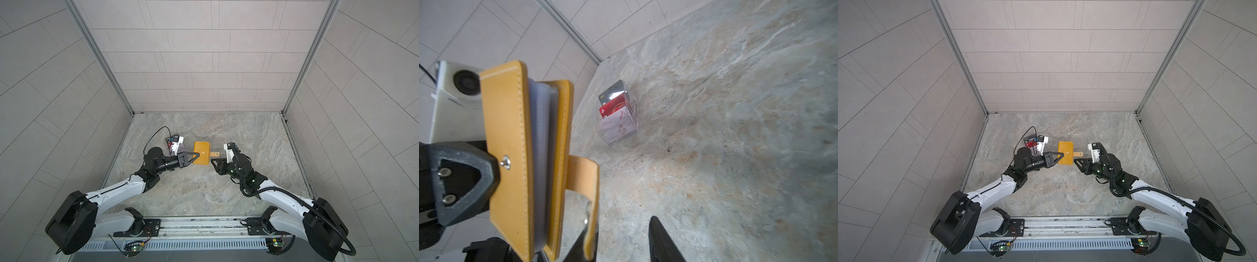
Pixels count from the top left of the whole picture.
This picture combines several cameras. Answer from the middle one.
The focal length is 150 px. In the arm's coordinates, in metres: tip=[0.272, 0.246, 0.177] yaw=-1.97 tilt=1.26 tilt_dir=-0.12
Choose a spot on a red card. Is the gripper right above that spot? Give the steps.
Red card: at (612, 106)
Where the gripper would land: (702, 246)
Offset right in the picture ≈ -0.109 m
Offset up in the picture ≈ 0.289 m
Picture right, in the arm's axes = (cos(yaw), sin(yaw)) = (cos(-1.97), sin(-1.97)) = (-0.389, -0.921)
Picture up, in the arm's axes = (-sin(yaw), cos(yaw)) = (0.921, -0.389)
Move = offset right · picture right + offset up · picture up = -0.109 · (-0.389, -0.921) + 0.289 · (0.921, -0.389) = (0.309, -0.012) m
New position = tip + move = (0.272, 0.246) + (0.309, -0.012) = (0.581, 0.234) m
Distance to move = √(0.309² + (-0.012)²) = 0.309 m
Lined up (within 0.02 m)? 0.309 ≥ 0.02, so no
